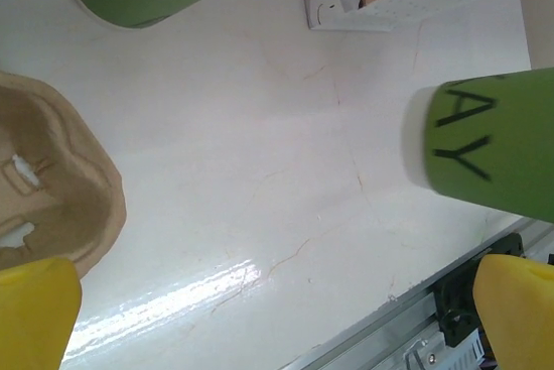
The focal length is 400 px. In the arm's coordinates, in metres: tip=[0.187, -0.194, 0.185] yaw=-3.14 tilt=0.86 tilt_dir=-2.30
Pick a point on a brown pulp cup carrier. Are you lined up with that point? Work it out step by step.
Brown pulp cup carrier: pixel (34, 193)
Spot straight below the gripper: (117, 232)
Gap right in the picture ≈ -0.033 m
Gap up in the picture ≈ 0.019 m
Picture right, in the arm's axes = (cos(yaw), sin(yaw)) = (cos(-3.14), sin(-3.14)) = (-1.000, -0.002)
Picture up, in the arm's axes = (-sin(yaw), cos(yaw)) = (0.002, -1.000)
Move = gap right * picture right + gap up * picture up = -0.033 * (-1.000, -0.002) + 0.019 * (0.002, -1.000) = (0.033, -0.019) m
New position = tip + move = (0.187, -0.194) + (0.033, -0.019) = (0.220, -0.213) m
Length of the move = sqrt(0.033^2 + (-0.019)^2) = 0.038 m
Lined up (within 0.02 m)? 0.038 >= 0.02, so no
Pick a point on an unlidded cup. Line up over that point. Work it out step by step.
Unlidded cup: pixel (501, 142)
Spot straight below the gripper: (117, 232)
Gap right in the picture ≈ 0.133 m
Gap up in the picture ≈ 0.040 m
Picture right, in the arm's axes = (cos(yaw), sin(yaw)) = (cos(-3.14), sin(-3.14)) = (-1.000, -0.002)
Picture up, in the arm's axes = (-sin(yaw), cos(yaw)) = (0.002, -1.000)
Move = gap right * picture right + gap up * picture up = 0.133 * (-1.000, -0.002) + 0.040 * (0.002, -1.000) = (-0.133, -0.040) m
New position = tip + move = (0.187, -0.194) + (-0.133, -0.040) = (0.054, -0.234) m
Length of the move = sqrt((-0.133)^2 + (-0.040)^2) = 0.139 m
Already lined up (within 0.02 m)? 0.139 >= 0.02, so no
